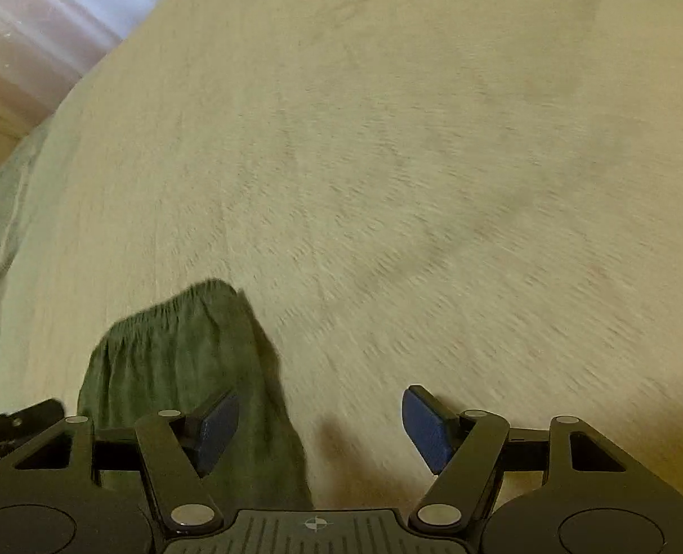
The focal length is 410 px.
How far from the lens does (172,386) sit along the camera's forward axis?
0.227m

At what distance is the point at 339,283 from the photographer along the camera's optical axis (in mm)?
215

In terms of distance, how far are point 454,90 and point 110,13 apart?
1.274 m

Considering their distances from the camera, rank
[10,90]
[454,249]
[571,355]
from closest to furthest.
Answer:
[571,355] → [454,249] → [10,90]

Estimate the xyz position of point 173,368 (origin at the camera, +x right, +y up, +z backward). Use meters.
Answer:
(-0.101, -0.055, -0.234)

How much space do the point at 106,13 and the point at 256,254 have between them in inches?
49.15

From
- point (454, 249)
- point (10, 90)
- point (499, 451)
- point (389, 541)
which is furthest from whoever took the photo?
point (10, 90)

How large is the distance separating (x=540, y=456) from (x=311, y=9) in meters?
0.423

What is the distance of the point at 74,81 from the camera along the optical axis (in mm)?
1064

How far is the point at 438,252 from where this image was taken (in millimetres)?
193

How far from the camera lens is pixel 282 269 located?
0.238m

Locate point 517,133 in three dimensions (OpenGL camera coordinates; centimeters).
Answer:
(9.2, 7.4, -19.5)

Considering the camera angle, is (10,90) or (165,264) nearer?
(165,264)

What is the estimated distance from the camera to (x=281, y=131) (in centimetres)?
29.3

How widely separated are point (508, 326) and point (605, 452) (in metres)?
0.094

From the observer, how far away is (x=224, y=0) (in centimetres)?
50.9

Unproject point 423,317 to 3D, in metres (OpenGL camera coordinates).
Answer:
(0.037, -0.018, -0.185)

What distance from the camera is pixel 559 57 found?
196 mm

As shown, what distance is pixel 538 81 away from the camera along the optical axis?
19.9 cm

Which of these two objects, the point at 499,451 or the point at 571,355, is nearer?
the point at 499,451

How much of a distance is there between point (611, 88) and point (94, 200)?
1.724 ft

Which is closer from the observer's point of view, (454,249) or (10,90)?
(454,249)

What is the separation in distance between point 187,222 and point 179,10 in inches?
22.94
